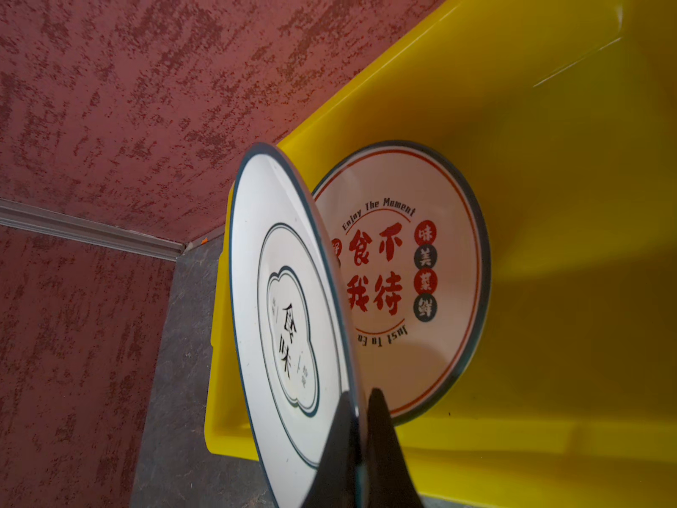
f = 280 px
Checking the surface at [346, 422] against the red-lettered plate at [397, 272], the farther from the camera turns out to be the red-lettered plate at [397, 272].
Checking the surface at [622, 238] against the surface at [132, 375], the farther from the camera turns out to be the surface at [132, 375].
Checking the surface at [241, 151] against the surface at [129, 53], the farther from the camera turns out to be the surface at [241, 151].
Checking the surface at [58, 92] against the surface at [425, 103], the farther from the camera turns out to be the surface at [58, 92].
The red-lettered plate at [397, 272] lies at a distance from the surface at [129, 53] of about 11.4 in.
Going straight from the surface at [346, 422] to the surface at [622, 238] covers 7.6 in.
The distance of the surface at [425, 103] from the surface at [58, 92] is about 14.2 in.
